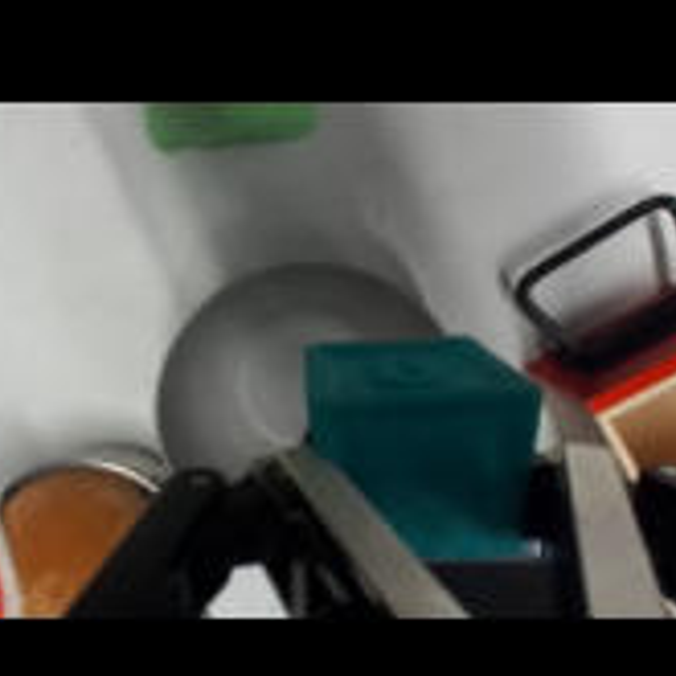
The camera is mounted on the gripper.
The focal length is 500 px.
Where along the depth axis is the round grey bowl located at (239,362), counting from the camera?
31 centimetres
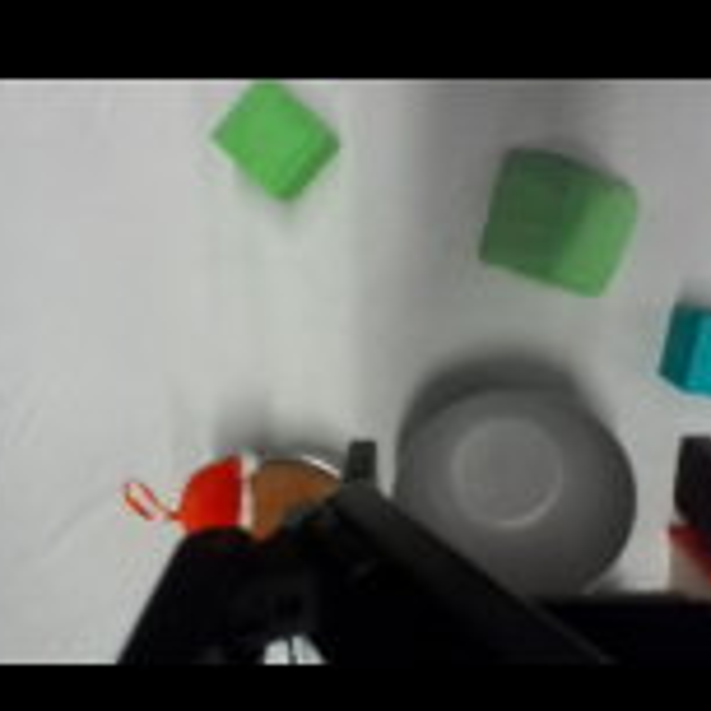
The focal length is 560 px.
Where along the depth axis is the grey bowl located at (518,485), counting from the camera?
44 centimetres
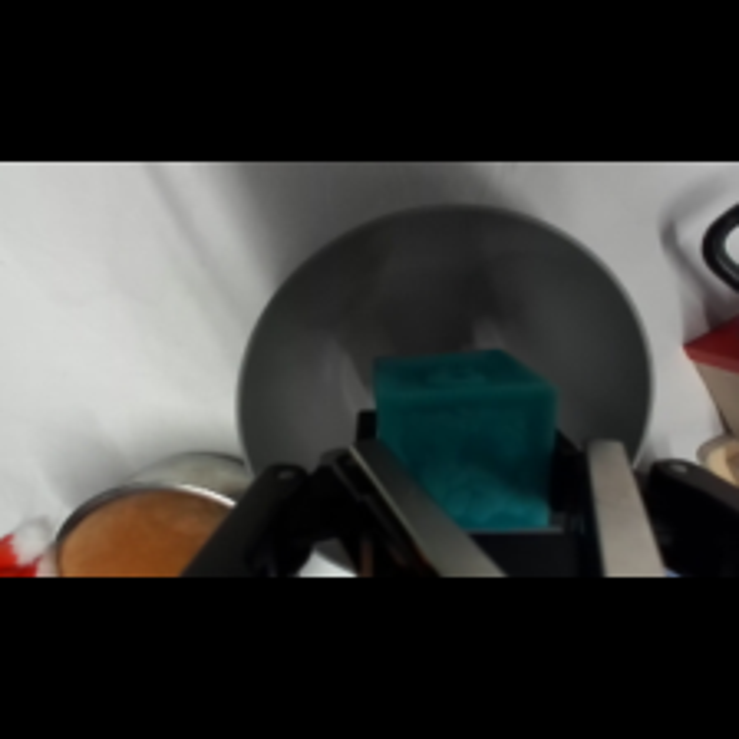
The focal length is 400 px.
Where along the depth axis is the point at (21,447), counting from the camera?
24 centimetres
